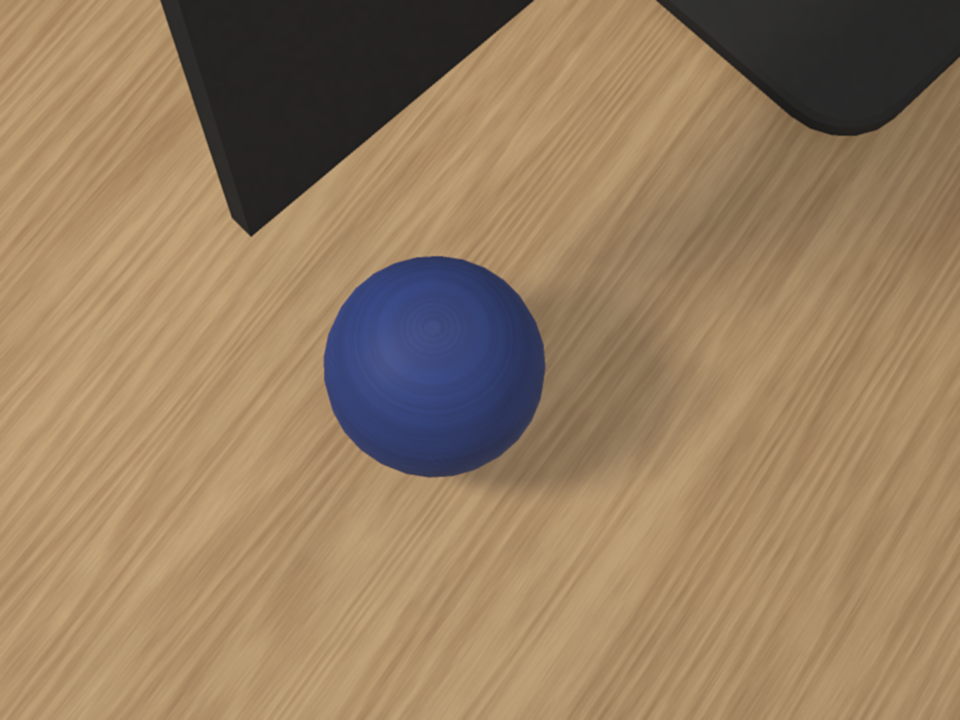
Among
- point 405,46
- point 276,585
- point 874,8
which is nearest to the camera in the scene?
point 405,46

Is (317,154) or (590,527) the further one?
(590,527)

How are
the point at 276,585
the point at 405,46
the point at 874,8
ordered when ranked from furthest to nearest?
1. the point at 874,8
2. the point at 276,585
3. the point at 405,46

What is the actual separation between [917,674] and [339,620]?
6.96 inches

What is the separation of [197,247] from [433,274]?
0.107 m

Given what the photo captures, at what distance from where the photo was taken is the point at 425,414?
420 millimetres

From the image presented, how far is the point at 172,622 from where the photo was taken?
45.7 centimetres

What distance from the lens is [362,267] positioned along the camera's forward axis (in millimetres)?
498

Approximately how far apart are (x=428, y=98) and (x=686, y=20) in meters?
0.095

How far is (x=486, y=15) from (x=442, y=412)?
110 millimetres

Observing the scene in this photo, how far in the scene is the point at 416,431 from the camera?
42.4cm

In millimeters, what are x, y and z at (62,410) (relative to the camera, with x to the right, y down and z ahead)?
(-134, 16, 480)

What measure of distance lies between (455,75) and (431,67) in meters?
0.117

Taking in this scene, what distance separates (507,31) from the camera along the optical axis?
0.530 m

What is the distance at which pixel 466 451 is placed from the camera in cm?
43.0

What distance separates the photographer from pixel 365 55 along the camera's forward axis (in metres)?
0.374

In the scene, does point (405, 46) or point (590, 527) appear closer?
point (405, 46)

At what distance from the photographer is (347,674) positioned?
1.485ft

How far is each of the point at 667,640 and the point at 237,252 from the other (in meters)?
0.189

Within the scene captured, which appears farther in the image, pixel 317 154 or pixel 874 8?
pixel 874 8

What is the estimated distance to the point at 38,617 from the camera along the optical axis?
45.7cm

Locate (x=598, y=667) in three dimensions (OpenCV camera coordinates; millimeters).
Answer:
(36, 93, 454)

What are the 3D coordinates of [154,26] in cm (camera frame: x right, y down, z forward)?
(-11.5, -11.8, 52.8)
